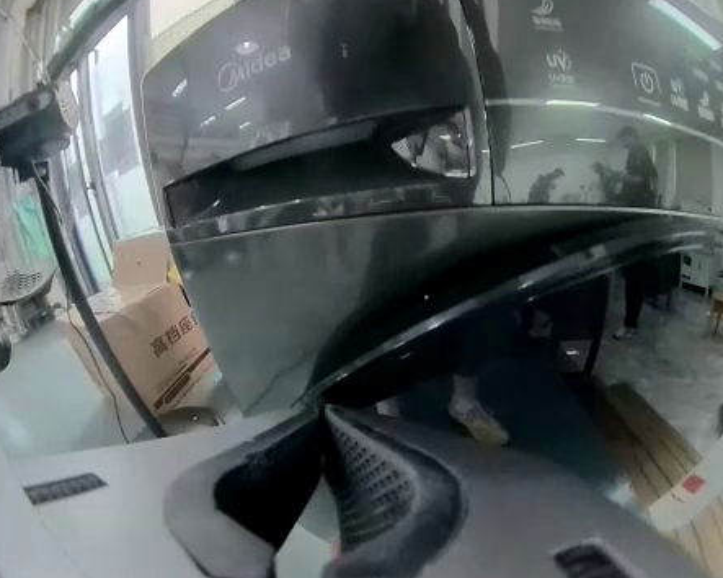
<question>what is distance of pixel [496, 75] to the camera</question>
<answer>The camera is 70 mm from pixel [496, 75].</answer>
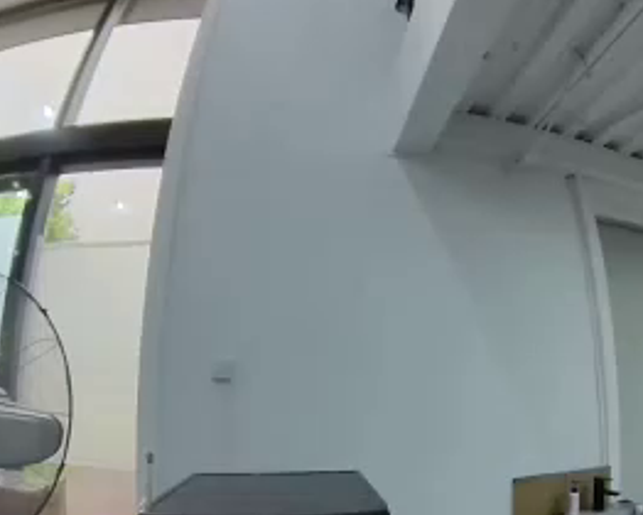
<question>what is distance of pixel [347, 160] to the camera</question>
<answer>The camera is 2045 mm from pixel [347, 160].</answer>
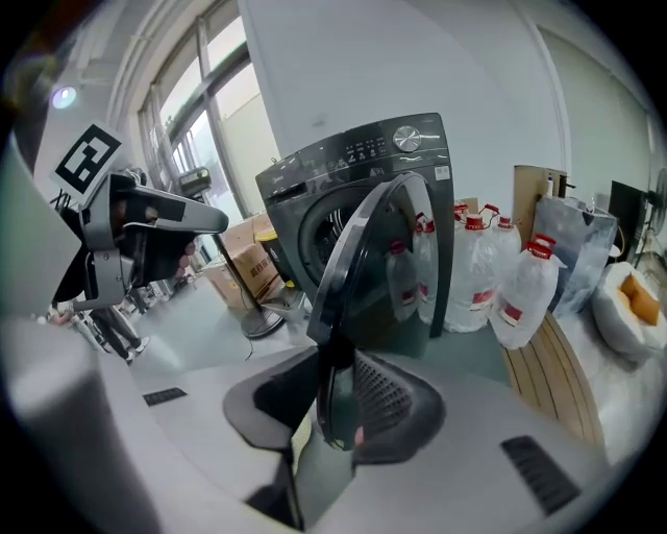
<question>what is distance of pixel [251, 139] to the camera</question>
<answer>The camera is 1374 mm from pixel [251, 139].</answer>
